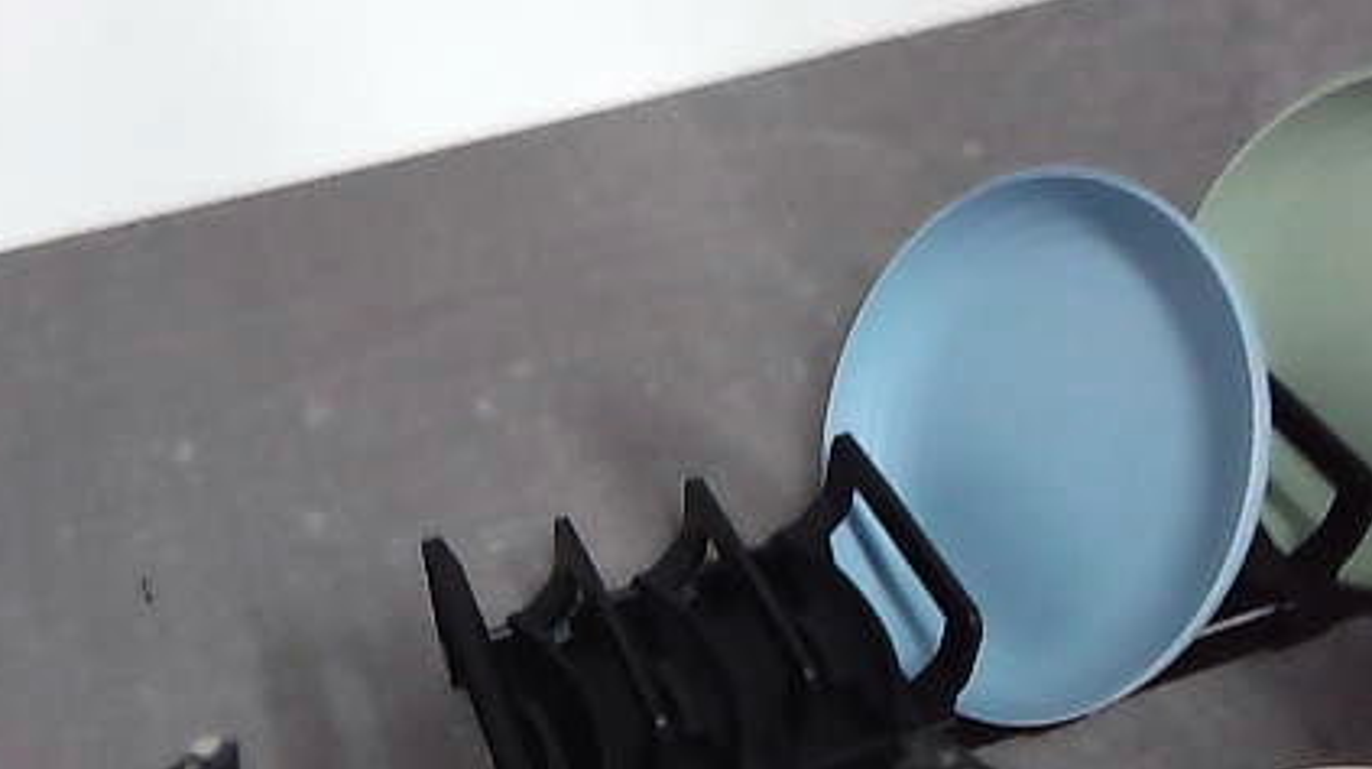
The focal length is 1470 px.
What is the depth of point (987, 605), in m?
0.553
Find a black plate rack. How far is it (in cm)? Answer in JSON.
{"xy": [702, 699], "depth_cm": 55.9}
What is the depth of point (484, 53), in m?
0.837
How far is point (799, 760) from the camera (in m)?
0.534
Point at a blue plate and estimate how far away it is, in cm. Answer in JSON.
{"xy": [1049, 374], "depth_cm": 54.3}
